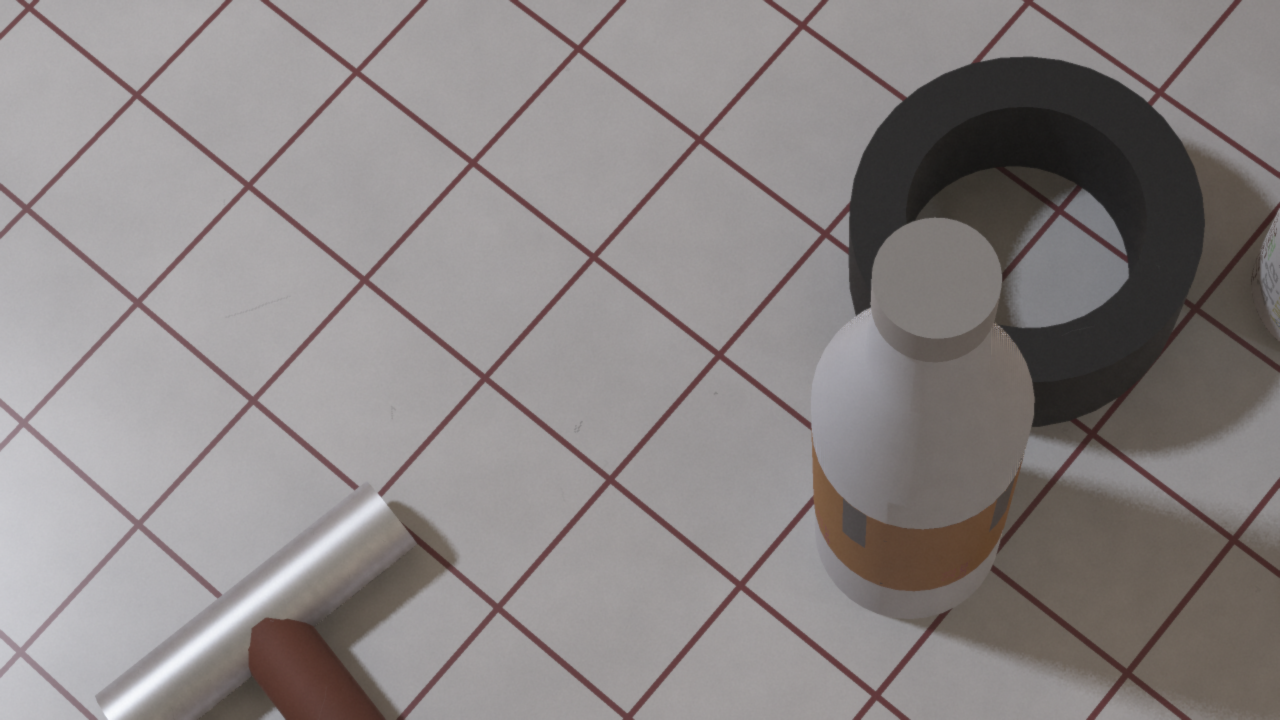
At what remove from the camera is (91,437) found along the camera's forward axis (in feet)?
2.567

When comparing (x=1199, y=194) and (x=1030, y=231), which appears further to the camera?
(x=1030, y=231)

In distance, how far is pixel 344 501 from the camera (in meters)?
0.746

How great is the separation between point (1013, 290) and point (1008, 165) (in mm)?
45

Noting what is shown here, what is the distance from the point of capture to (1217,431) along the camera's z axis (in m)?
0.752

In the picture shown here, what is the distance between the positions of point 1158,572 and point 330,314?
0.291m

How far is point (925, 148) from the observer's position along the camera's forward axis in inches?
29.14

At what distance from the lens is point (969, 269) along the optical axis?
1.744 feet

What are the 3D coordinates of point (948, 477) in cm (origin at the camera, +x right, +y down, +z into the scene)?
(8.1, 3.1, 60.0)

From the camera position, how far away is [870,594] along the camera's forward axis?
720mm

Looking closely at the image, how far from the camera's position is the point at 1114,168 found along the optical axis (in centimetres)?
74.9

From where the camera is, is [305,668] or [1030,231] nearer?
[305,668]

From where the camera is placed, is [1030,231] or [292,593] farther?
[1030,231]

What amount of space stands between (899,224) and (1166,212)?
0.084 metres

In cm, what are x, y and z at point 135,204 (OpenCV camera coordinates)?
(-17.8, -5.5, 80.9)

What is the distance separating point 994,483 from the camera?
610mm

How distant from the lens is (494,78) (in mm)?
814

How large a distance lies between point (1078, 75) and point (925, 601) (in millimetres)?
178

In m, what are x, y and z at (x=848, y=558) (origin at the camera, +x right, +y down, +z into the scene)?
(0.063, 0.060, 0.694)

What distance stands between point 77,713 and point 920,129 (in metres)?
0.335

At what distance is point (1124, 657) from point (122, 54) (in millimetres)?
410
